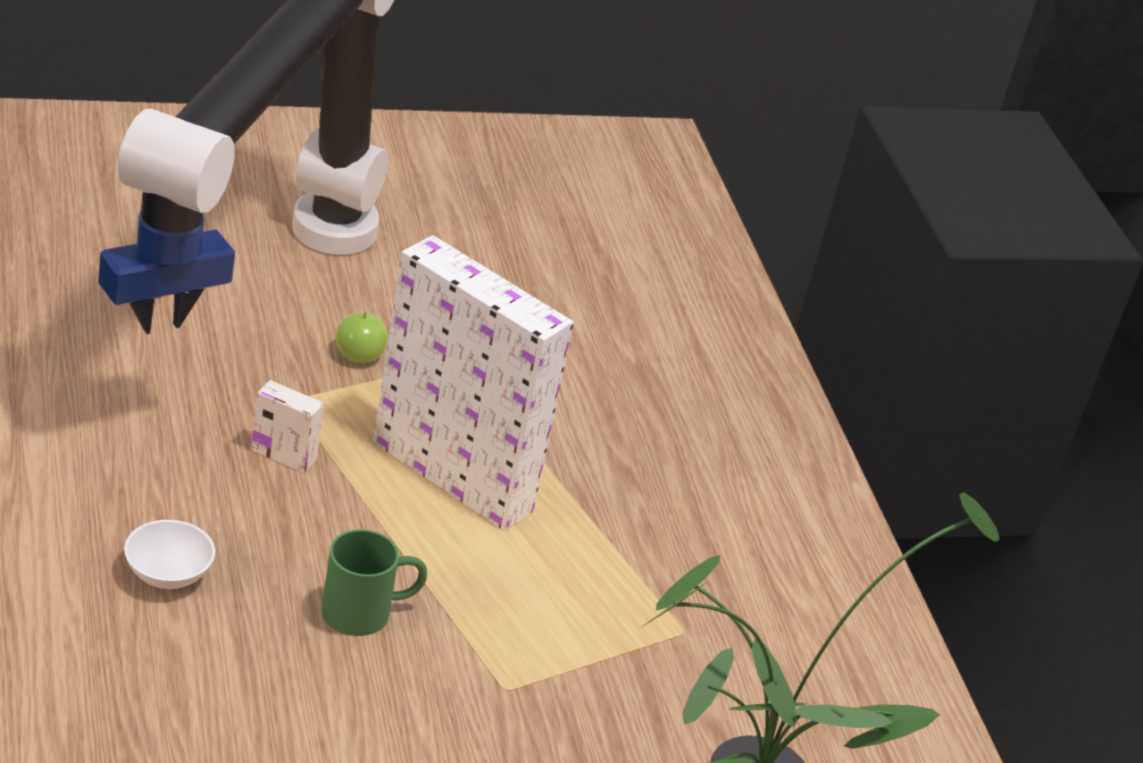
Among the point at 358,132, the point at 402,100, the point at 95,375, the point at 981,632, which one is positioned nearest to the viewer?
the point at 95,375

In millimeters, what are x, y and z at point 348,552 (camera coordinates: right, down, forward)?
(-239, 183, 2402)

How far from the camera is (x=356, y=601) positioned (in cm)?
235.5

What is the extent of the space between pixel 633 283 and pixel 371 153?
1.296 feet

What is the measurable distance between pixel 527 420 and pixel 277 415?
300 millimetres

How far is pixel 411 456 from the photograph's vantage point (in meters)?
2.61

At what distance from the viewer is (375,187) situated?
2.92m

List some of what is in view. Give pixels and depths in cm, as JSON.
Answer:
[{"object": "bowl", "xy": [169, 553], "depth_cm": 243.0}, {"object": "box", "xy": [471, 381], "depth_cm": 249.0}]

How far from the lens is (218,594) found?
2400mm

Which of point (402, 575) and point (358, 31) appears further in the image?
point (358, 31)

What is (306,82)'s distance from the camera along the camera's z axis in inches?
192.06

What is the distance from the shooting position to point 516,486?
8.269 ft

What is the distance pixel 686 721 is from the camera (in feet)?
7.00

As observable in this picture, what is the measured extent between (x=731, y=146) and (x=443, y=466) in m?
2.52

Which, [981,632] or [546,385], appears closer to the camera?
[546,385]

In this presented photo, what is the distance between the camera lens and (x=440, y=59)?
199.08 inches

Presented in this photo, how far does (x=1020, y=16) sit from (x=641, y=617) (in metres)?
3.62

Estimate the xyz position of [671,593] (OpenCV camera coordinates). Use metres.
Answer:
(0.095, 0.201, 2.127)
